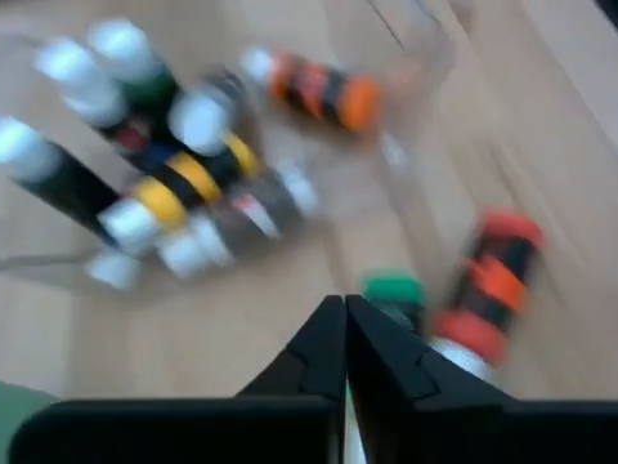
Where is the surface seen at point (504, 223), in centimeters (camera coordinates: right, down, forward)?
(10.2, -0.4, 21.9)

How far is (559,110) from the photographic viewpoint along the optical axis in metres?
0.280

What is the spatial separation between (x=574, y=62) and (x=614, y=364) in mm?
205

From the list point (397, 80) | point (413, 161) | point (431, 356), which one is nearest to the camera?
point (431, 356)

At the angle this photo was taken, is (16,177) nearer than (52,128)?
Yes

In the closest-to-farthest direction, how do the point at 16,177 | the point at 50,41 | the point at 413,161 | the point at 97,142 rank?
the point at 16,177 → the point at 413,161 → the point at 97,142 → the point at 50,41

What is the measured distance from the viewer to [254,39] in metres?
0.369

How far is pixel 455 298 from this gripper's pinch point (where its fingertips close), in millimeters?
126

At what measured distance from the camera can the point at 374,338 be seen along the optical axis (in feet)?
0.259

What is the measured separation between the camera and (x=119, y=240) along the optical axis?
0.814ft

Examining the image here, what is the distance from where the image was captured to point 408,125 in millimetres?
298

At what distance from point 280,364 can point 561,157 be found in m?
0.266

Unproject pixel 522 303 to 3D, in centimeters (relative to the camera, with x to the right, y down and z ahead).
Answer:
(11.9, 4.0, 23.3)

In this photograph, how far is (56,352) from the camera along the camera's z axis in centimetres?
27.7

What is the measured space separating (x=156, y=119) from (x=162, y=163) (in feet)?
0.100

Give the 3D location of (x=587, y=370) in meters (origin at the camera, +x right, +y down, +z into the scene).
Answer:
(0.143, 0.071, 0.213)

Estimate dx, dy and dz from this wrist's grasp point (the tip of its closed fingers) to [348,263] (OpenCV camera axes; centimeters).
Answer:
(1.7, 0.0, 15.4)

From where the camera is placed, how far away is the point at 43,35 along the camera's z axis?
17.38 inches

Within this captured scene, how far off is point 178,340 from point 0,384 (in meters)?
0.094

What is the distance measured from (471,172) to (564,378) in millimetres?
131

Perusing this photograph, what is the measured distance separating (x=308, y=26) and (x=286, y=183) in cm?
18.4

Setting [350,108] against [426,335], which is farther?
[350,108]

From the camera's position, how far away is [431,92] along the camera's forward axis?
30.7 cm

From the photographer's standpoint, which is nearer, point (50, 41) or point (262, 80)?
point (262, 80)

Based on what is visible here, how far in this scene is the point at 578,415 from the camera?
1.38 inches

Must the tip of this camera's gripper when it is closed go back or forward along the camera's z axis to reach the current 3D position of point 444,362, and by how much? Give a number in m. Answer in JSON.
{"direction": "back", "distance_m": 0.040}

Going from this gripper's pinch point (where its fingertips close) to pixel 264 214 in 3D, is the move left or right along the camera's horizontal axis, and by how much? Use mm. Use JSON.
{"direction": "left", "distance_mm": 35}
